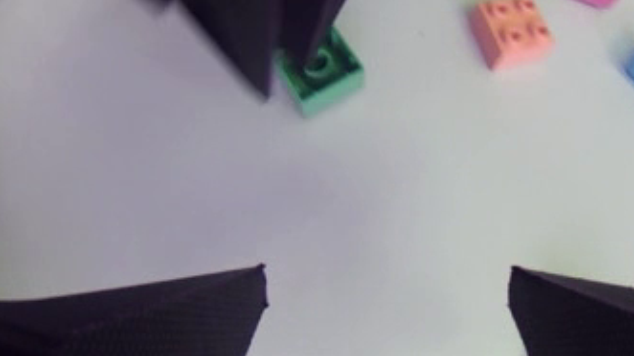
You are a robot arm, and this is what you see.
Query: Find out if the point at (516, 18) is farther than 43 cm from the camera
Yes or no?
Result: No.
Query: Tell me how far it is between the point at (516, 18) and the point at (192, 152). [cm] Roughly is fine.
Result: 17
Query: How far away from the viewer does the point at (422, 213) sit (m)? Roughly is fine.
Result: 0.19
